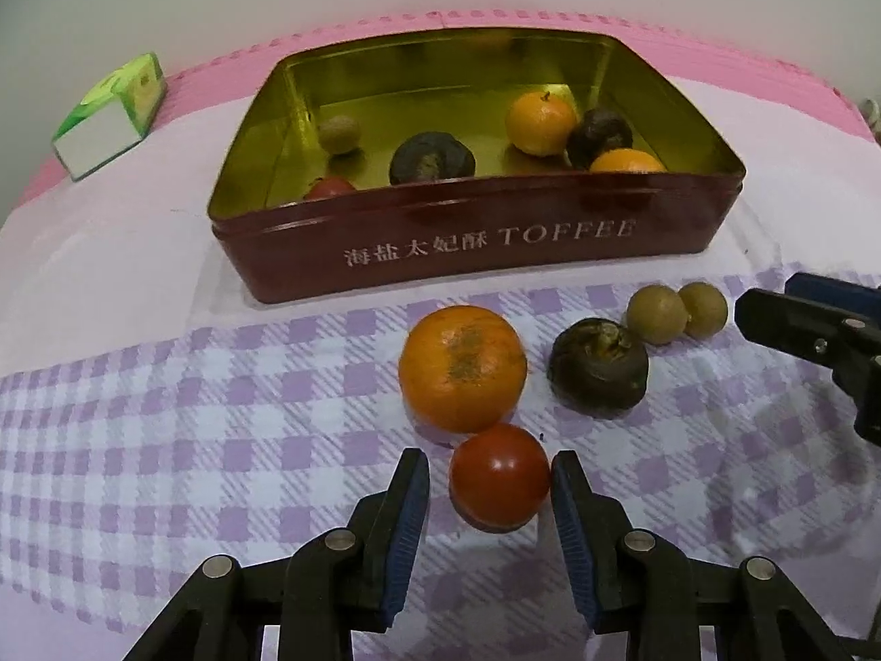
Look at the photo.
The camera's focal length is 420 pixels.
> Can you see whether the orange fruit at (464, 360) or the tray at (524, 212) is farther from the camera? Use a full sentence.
Of the orange fruit at (464, 360) and the tray at (524, 212), the more remote from the camera is the tray.
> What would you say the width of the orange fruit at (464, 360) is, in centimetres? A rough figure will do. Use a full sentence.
The span of the orange fruit at (464, 360) from edge to edge is 4 cm.
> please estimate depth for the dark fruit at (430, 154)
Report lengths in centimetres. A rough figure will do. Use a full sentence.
From the lens, the dark fruit at (430, 154) is about 17 cm away.
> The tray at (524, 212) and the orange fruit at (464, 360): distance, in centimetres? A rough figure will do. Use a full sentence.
distance from the tray at (524, 212) to the orange fruit at (464, 360) is roughly 6 cm
